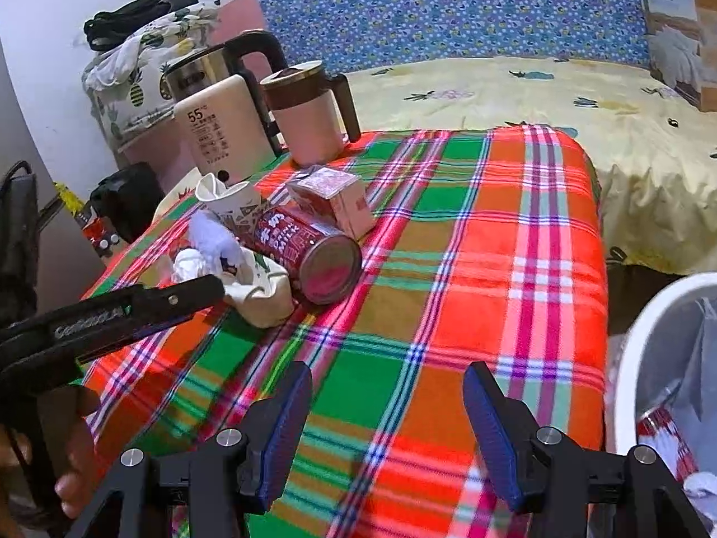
<question>Is the white bin at (655, 326) closest to the left or right edge of the photo?
A) right
B) left</question>
<answer>A) right</answer>
<question>Scanning this image right to left, as in Arabic, would you reach the white bin at (655, 326) after or before the centre?
A) before
B) after</question>
<answer>A) before</answer>
